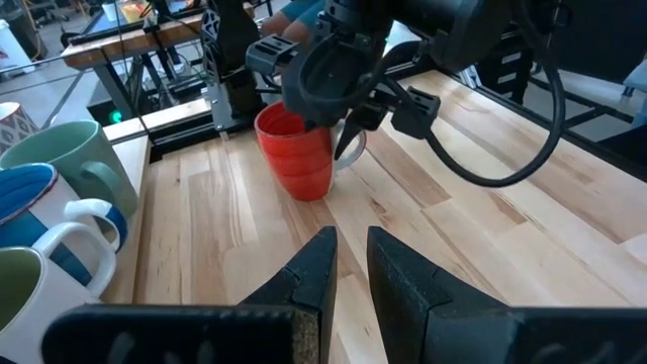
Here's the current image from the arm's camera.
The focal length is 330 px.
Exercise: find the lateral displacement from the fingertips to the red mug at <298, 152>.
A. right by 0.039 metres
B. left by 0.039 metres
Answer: B.
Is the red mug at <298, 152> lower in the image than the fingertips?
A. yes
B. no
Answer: B.
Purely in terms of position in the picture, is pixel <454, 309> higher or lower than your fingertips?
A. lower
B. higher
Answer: A.
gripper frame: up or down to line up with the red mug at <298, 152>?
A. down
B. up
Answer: A.
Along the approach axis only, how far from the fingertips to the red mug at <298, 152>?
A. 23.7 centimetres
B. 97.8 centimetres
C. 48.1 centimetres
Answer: A.
